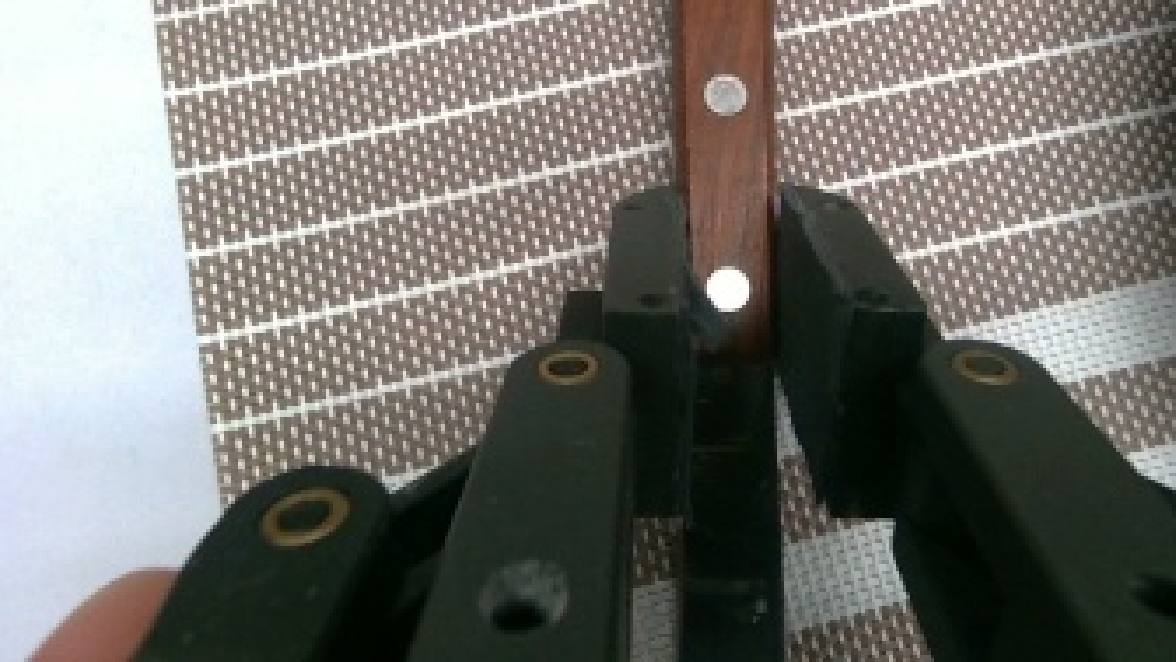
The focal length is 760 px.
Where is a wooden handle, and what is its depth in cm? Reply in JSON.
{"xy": [715, 138], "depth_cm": 9.5}
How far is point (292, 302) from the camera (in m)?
0.112
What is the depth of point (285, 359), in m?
0.110
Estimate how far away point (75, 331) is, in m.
0.112
